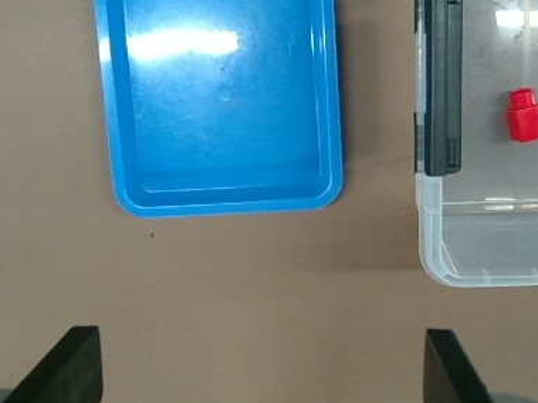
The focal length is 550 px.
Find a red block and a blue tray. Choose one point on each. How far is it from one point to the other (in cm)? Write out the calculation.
Red block: at (527, 115), depth ≈ 60.3 cm
Blue tray: at (108, 63), depth ≈ 61.6 cm
Gap in the image plane ≈ 46.8 cm
Depth gap = 61.6 - 60.3 = 1.3 cm
Total distance = sqrt(gap in the image plane^2 + depth gap^2) = sqrt(46.8^2 + 1.3^2) = 46.8 cm
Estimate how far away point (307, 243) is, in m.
0.66
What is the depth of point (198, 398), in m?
0.69
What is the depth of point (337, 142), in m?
0.62
